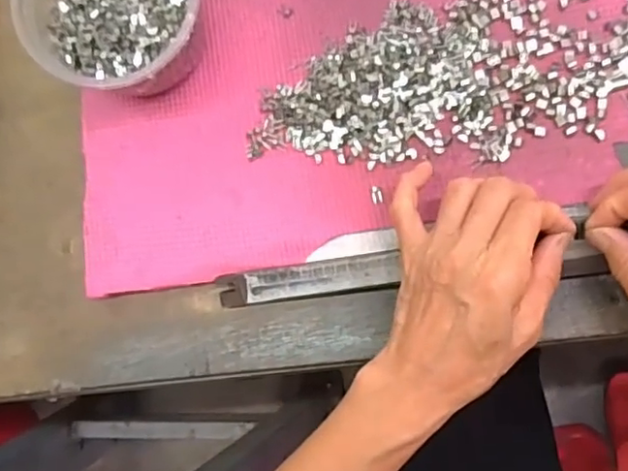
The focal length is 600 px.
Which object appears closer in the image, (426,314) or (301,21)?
(426,314)

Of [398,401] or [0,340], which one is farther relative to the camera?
[0,340]

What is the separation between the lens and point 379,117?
38.0 centimetres

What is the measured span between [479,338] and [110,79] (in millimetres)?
263

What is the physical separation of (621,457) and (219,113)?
861 mm

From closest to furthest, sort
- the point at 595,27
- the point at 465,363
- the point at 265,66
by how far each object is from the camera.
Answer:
the point at 465,363 → the point at 595,27 → the point at 265,66

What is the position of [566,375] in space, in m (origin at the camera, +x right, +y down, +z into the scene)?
(0.433, 0.240, 0.974)

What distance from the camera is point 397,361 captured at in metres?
0.32

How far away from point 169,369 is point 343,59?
0.743 feet

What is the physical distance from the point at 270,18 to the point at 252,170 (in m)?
0.10

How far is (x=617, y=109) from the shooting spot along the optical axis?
0.35 m

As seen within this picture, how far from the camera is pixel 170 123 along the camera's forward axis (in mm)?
420

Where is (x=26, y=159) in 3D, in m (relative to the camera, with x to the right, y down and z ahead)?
(-0.199, -0.051, 0.454)

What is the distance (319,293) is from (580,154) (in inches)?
6.97

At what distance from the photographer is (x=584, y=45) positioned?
14.24 inches

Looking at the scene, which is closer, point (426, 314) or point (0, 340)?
point (426, 314)

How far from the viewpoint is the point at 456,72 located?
37.5cm

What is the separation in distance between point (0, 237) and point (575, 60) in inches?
15.65

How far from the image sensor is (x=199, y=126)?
41.5cm

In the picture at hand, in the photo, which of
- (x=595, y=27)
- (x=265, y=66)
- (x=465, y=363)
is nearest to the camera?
(x=465, y=363)

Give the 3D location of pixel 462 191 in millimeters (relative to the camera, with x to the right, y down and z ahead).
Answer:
(81, -23, 320)

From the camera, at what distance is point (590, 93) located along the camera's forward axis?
0.35 m

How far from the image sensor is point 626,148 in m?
0.35
